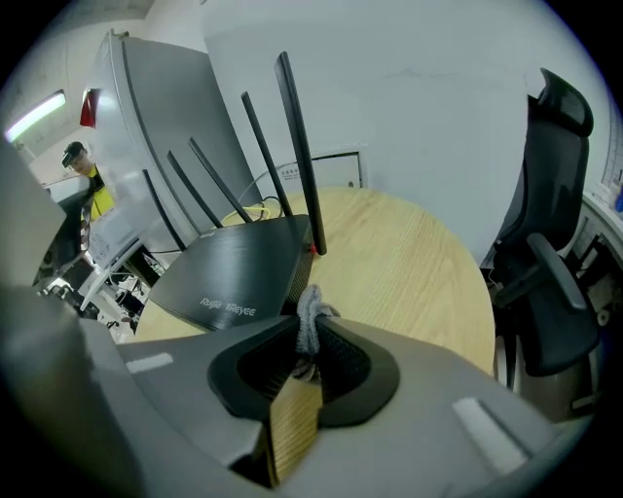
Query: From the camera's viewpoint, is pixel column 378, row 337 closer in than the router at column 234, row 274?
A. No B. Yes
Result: B.
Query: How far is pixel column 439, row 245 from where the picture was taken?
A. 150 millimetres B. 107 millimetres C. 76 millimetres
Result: A.
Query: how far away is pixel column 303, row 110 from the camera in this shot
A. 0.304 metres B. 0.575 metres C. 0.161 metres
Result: A.
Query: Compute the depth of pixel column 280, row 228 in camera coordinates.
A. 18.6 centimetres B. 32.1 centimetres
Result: A.
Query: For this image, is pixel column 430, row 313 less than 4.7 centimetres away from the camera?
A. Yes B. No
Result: B.
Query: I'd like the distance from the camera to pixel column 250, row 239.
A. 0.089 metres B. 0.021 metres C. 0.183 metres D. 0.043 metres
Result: C.
